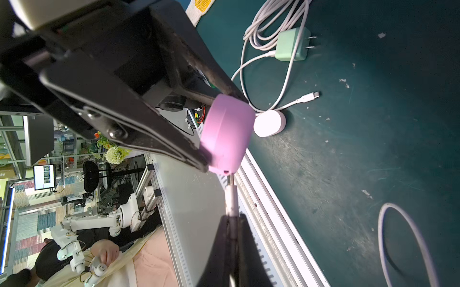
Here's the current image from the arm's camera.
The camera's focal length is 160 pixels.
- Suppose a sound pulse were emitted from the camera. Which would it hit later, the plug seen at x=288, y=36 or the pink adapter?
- the plug
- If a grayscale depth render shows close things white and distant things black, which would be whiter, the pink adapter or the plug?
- the pink adapter
